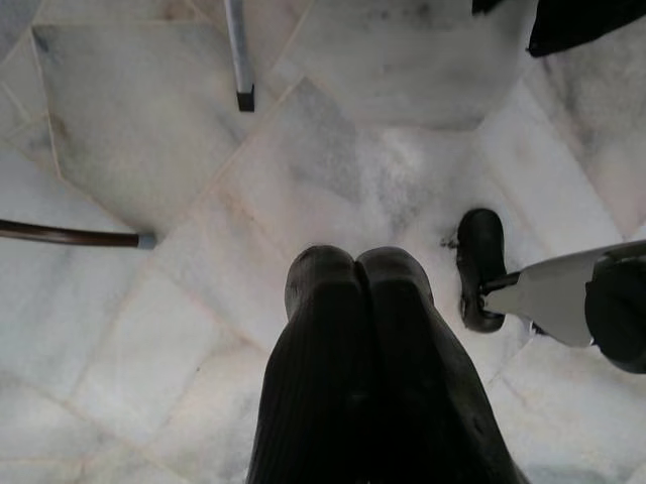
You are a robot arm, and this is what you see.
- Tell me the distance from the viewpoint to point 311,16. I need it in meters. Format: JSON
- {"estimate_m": 0.581}
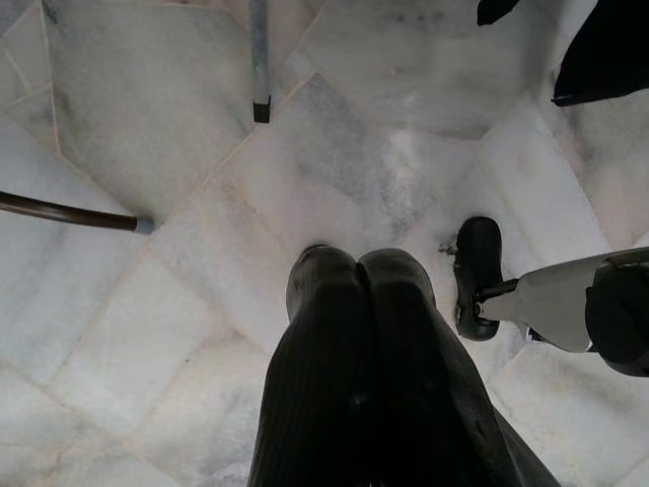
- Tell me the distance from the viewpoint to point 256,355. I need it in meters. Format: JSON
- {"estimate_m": 0.630}
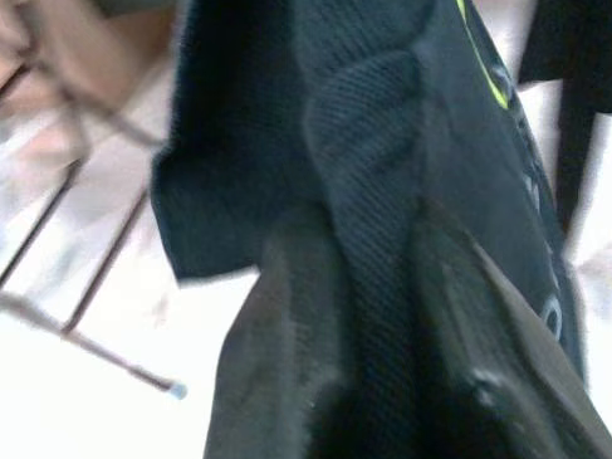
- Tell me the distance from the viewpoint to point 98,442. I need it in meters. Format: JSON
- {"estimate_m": 0.852}
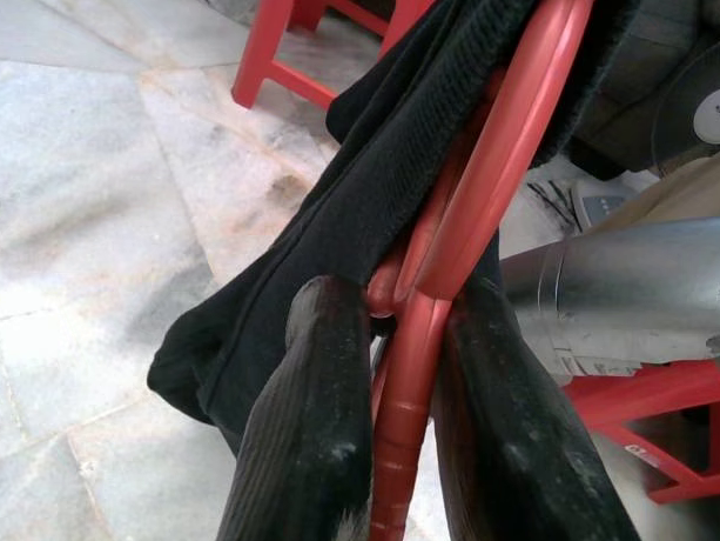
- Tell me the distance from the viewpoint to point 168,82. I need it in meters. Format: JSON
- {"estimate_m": 0.946}
